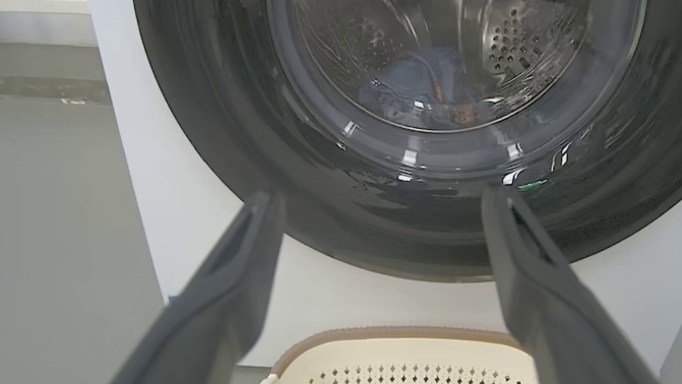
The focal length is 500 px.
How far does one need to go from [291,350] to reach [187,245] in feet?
0.485

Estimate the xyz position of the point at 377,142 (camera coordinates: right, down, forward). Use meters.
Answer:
(0.033, -0.045, 0.449)

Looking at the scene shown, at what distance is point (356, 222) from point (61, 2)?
926mm

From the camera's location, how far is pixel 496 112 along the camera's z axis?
0.417m

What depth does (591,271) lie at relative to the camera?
485 millimetres

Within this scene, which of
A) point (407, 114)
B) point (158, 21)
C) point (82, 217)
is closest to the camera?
point (158, 21)

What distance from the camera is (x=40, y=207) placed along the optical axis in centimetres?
91.1

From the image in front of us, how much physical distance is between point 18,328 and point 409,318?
0.523 metres

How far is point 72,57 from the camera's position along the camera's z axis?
1134 mm

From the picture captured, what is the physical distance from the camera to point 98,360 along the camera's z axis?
666 millimetres

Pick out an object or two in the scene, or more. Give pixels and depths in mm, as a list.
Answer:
- clothes (440, 93): 419 mm

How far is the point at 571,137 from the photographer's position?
394 millimetres

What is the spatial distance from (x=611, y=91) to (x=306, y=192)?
10.46 inches

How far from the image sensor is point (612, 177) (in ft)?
1.249

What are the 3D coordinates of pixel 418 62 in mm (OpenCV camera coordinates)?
(65, -110, 406)

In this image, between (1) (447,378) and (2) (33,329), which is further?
(2) (33,329)

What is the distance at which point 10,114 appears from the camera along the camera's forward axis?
1.169 metres

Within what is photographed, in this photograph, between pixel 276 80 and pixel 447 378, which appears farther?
pixel 447 378
